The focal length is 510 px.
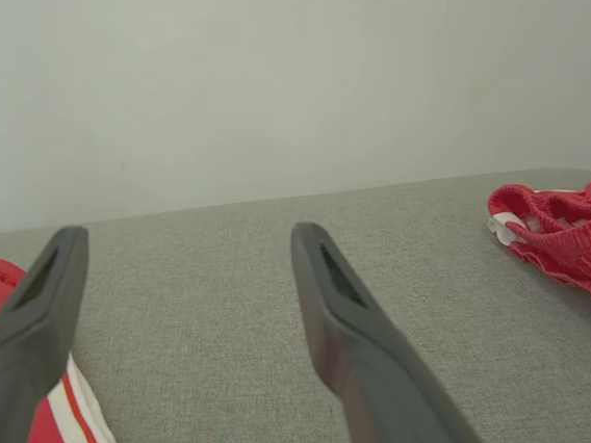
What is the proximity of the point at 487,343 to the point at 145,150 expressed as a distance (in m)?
0.482

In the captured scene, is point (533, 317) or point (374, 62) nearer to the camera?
point (533, 317)

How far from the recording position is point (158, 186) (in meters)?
0.661

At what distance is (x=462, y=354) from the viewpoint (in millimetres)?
287

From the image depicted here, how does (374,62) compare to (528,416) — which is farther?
(374,62)

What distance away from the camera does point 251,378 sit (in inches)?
10.78

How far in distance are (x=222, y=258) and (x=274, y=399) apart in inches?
5.85

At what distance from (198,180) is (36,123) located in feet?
0.725

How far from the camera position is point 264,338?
0.301 meters

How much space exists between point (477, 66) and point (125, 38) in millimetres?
417

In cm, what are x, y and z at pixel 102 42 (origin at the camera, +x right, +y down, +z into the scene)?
(-23.0, -21.6, 58.1)

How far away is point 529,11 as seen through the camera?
24.57 inches

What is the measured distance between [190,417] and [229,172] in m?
0.444

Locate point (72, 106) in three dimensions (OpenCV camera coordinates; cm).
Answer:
(-28.1, -14.6, 60.7)

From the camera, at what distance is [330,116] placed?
2.126 ft

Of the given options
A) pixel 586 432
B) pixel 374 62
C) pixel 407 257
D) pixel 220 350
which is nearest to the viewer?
pixel 586 432

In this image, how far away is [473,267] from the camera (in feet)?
1.174

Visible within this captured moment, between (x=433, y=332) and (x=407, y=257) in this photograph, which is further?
(x=407, y=257)

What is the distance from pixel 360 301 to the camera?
0.306 feet

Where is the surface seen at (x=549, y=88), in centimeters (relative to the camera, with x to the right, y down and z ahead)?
(29.8, -15.8, 66.2)

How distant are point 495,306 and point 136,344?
0.215 meters

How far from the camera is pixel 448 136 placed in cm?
67.3

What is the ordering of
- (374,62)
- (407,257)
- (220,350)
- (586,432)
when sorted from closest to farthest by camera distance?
(586,432) < (220,350) < (407,257) < (374,62)
